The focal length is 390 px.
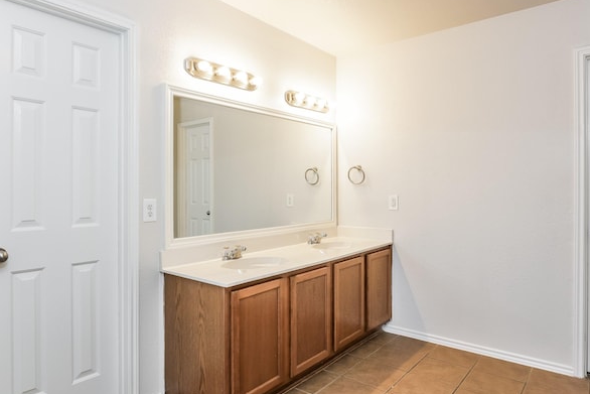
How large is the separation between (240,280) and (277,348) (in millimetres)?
515

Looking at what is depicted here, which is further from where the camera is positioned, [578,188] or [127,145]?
[578,188]

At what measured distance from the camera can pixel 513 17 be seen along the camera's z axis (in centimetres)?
265

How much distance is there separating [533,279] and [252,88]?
226 cm

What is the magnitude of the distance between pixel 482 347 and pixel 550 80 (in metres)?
1.86

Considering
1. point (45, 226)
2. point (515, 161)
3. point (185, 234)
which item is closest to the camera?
point (45, 226)

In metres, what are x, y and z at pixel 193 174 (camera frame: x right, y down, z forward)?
(-0.60, -0.13, 2.33)

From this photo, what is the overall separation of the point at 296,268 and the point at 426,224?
1.31m

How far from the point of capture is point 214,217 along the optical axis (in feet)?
7.96

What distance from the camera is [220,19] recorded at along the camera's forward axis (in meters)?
2.46

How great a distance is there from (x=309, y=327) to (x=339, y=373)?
0.43m

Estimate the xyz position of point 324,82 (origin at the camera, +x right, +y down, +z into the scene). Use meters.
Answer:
(0.26, -0.99, 3.39)

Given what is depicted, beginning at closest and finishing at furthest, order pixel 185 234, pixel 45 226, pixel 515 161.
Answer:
pixel 45 226 < pixel 185 234 < pixel 515 161

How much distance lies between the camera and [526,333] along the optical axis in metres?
2.66

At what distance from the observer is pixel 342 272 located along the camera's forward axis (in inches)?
104

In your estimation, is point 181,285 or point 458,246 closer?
point 181,285

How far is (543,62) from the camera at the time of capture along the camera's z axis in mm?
2562

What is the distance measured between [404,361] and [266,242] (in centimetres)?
125

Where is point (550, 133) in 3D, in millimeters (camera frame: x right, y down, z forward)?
(1643, -409, 2550)

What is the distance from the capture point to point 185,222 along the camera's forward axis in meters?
2.27

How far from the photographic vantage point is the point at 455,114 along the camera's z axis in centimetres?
289

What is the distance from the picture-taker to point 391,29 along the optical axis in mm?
2898

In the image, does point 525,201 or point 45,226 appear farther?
point 525,201
